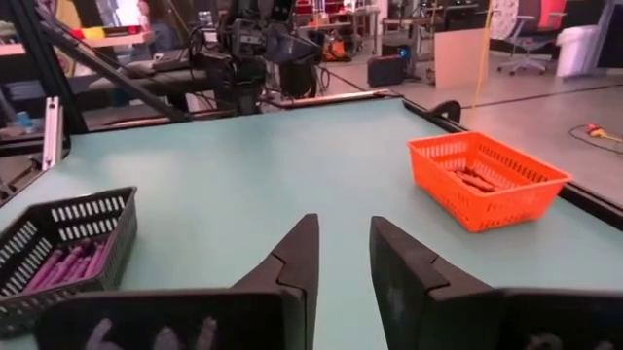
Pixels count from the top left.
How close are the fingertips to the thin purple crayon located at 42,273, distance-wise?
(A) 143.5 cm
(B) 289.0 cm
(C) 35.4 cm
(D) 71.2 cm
(C)
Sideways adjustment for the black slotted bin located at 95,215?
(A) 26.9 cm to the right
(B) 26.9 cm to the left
(B)
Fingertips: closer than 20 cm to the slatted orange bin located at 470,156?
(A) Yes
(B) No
(B)
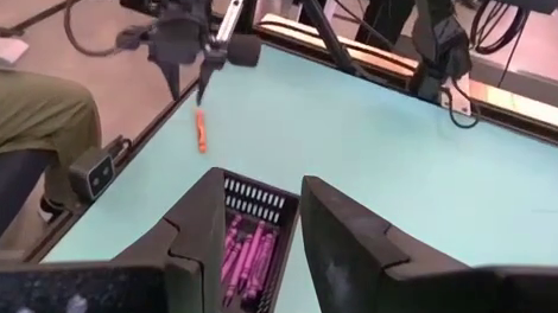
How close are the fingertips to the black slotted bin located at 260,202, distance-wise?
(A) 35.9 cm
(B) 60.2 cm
(A)
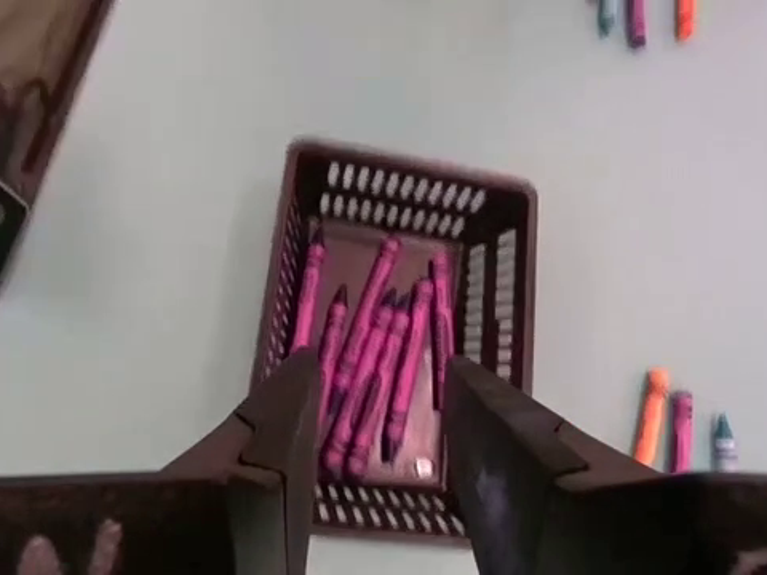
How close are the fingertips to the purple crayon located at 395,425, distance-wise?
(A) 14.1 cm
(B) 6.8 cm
(A)
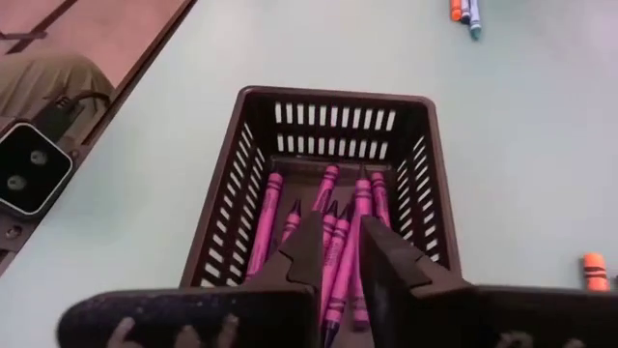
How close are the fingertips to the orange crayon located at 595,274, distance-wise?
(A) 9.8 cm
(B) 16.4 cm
(B)
